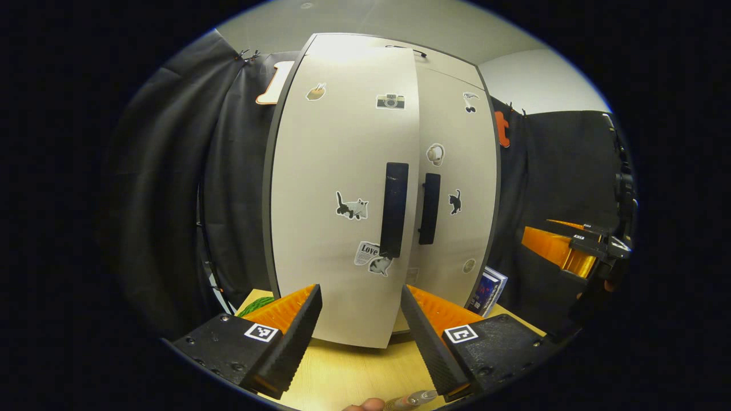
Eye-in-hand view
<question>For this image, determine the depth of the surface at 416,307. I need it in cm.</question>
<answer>Its depth is about 10.3 centimeters.</answer>
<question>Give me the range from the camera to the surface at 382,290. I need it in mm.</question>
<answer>244 millimeters, roughly.</answer>
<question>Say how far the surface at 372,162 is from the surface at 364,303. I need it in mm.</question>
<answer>approx 237 millimeters</answer>
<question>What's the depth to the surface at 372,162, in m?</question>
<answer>The camera is 0.227 meters from the surface at 372,162.</answer>
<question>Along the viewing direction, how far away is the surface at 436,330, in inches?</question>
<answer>That's 2.9 inches.</answer>
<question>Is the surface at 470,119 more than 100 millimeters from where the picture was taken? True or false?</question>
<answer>True</answer>
